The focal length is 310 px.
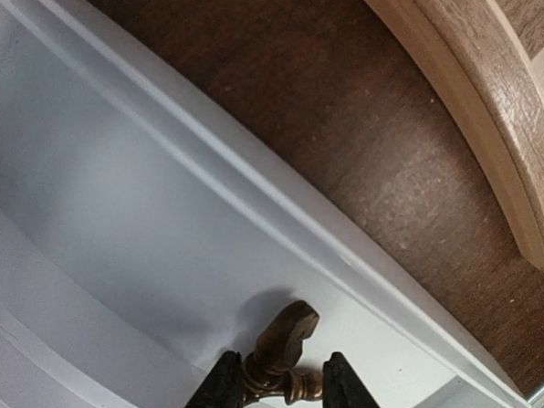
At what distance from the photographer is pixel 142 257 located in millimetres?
98

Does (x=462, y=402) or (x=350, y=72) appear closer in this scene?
(x=350, y=72)

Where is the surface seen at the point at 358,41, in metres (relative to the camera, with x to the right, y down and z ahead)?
(0.026, -0.049, 0.081)

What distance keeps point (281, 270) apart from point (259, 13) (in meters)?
0.081

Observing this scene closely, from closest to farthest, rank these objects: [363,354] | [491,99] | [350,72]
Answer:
1. [491,99]
2. [350,72]
3. [363,354]

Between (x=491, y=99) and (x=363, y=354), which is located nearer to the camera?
(x=491, y=99)

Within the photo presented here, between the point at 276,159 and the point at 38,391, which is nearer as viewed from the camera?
the point at 276,159

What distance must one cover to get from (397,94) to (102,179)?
0.098 m

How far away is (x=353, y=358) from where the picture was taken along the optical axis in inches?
4.42

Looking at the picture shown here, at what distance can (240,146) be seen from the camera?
0.202 feet

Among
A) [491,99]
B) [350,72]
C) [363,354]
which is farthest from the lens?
[363,354]

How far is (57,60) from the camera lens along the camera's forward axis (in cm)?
7.8

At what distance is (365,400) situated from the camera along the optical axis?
2.47 inches

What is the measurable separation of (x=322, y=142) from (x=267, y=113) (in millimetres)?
19

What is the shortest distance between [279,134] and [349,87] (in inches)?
1.00

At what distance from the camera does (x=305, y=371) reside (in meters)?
0.113

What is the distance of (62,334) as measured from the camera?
8.2 cm

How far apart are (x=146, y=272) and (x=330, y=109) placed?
0.081 metres

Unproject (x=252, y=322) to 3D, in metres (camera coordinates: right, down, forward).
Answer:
(-0.007, 0.043, 0.106)

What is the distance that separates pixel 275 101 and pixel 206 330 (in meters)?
0.084

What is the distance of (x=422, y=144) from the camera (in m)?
0.090

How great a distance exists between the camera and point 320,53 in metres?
0.083

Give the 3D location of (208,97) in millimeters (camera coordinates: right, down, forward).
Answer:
(-19, -32, 86)
